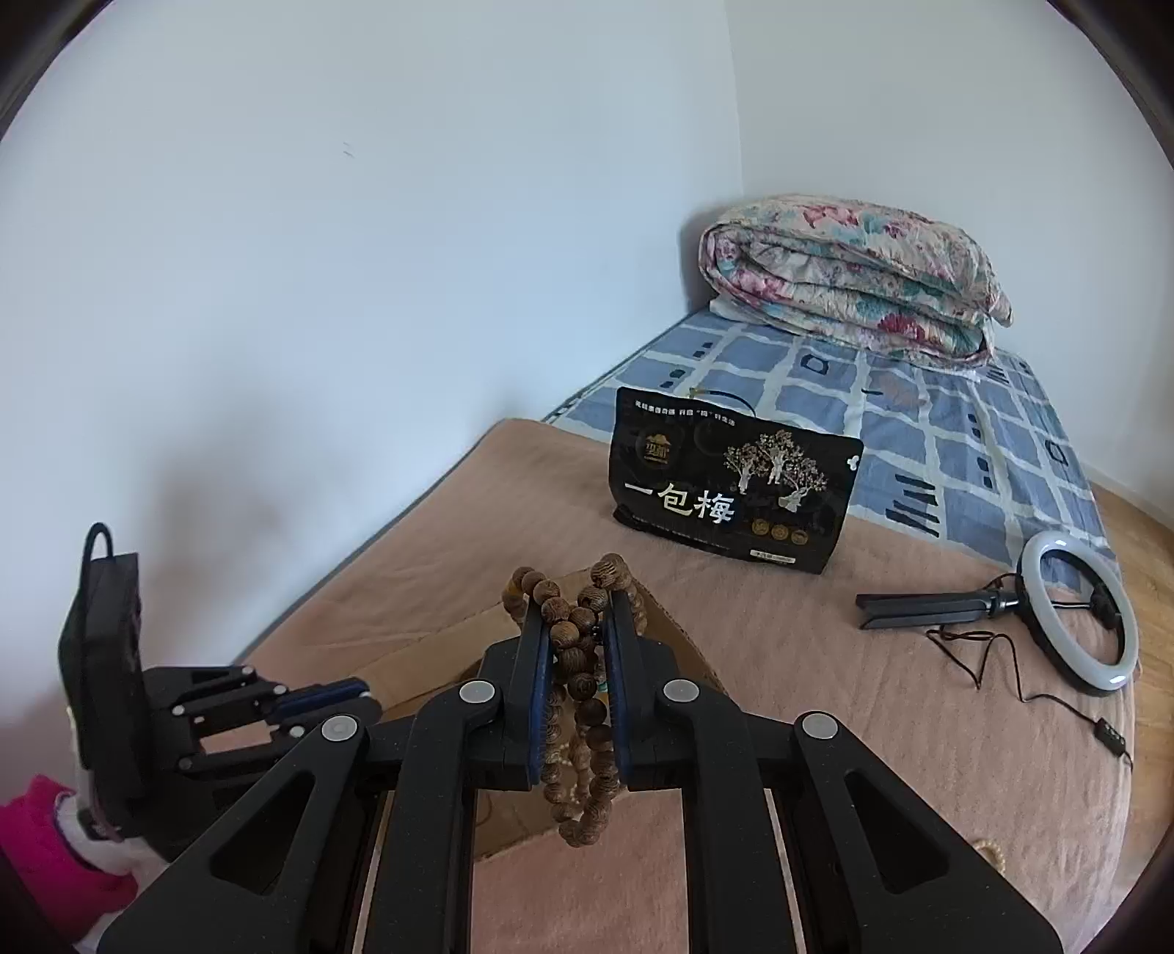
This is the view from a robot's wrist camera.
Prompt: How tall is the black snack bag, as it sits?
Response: 14.1 centimetres

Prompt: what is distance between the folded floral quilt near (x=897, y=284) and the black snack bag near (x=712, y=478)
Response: 73.8 centimetres

